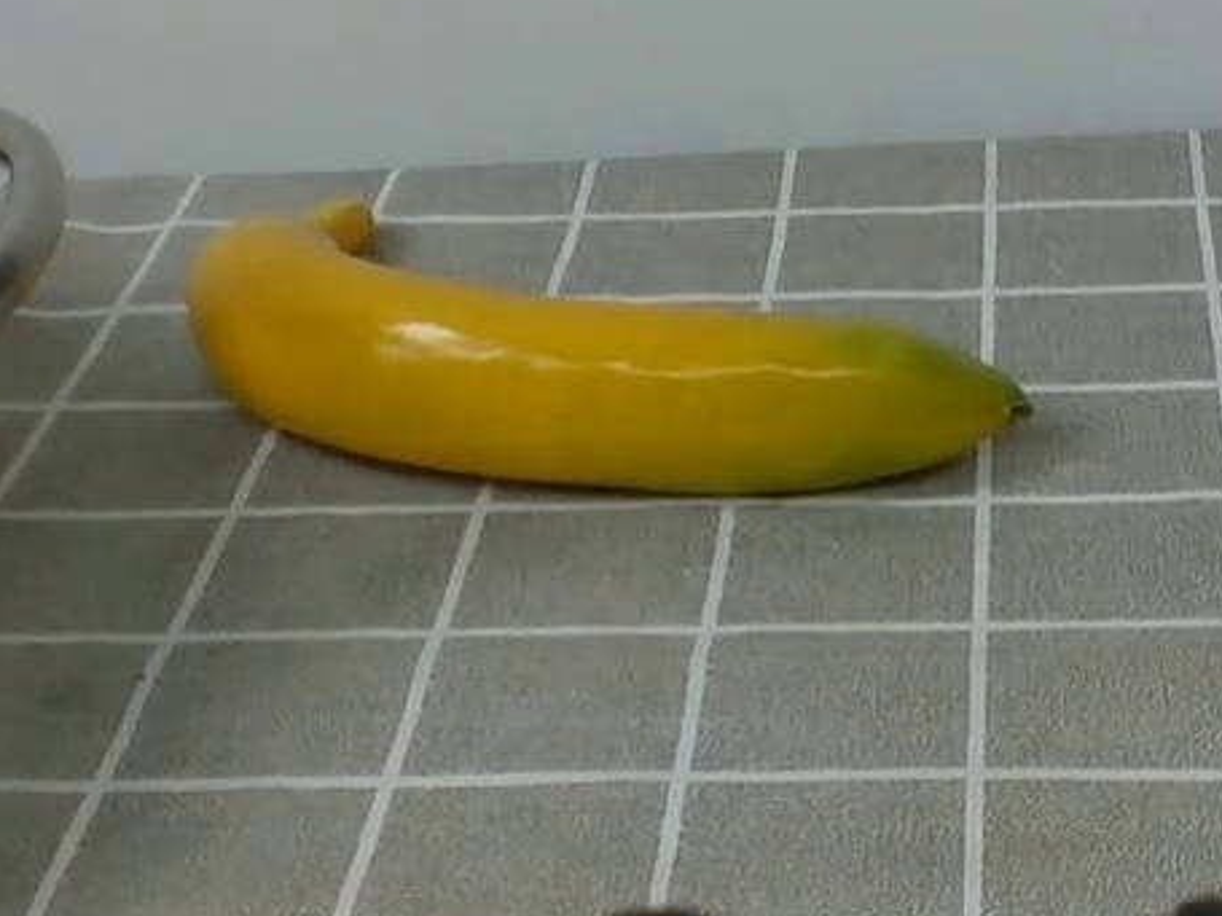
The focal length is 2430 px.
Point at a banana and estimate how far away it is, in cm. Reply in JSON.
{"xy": [584, 385], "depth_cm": 45.3}
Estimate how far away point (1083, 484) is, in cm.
46.0
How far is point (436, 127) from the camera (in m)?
0.60
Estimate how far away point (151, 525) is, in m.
0.47
